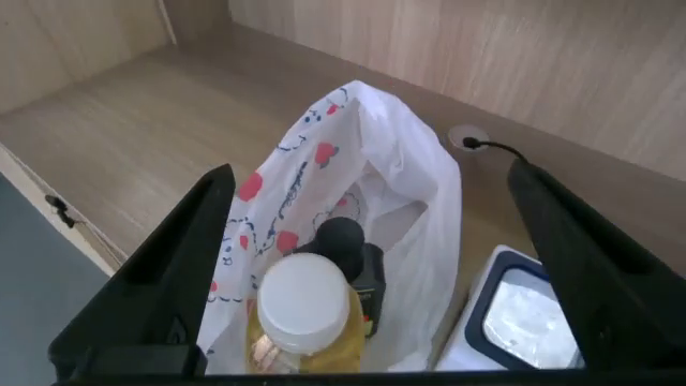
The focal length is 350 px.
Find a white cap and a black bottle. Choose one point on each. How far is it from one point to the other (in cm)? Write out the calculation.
White cap: at (303, 300), depth ≈ 13.9 cm
Black bottle: at (339, 245), depth ≈ 21.6 cm
Offset in the image plane ≈ 1.7 cm
Depth offset = 21.6 − 13.9 = 7.7 cm
Straight-line distance = √(offset in the image plane² + depth offset²) = √(1.7² + 7.7²) = 7.9 cm
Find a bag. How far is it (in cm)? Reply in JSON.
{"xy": [358, 165], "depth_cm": 41.6}
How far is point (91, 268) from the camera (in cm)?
115.4
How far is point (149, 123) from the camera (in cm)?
51.2
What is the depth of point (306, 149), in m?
0.321
